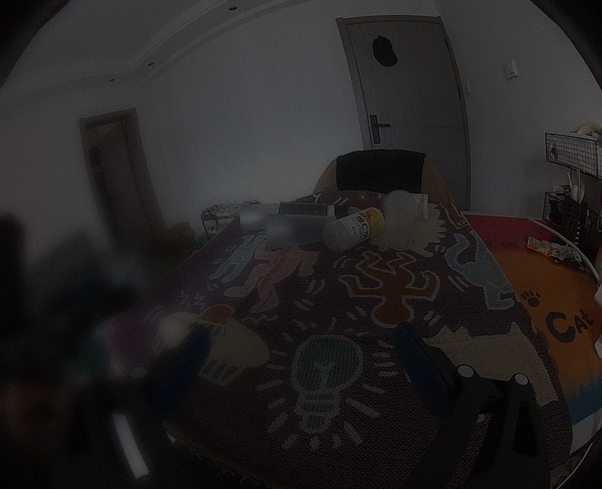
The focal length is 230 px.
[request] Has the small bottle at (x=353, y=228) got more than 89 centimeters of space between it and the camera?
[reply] no
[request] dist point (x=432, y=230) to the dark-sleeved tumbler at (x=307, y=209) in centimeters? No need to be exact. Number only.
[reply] 30
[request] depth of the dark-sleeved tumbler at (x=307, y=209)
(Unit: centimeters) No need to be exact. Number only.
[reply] 54
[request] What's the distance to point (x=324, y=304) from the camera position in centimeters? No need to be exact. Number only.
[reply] 33
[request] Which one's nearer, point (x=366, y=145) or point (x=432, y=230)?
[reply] point (x=432, y=230)
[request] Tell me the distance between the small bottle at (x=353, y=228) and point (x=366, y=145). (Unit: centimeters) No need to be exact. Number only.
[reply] 150
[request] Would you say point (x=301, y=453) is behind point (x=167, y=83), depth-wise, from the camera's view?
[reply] no
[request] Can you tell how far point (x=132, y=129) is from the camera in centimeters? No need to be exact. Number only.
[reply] 193
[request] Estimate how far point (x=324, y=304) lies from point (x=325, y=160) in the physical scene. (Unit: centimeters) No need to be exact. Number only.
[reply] 172
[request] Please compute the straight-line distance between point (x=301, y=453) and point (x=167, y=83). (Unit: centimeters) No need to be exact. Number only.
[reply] 309
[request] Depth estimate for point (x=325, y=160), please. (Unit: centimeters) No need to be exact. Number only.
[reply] 180
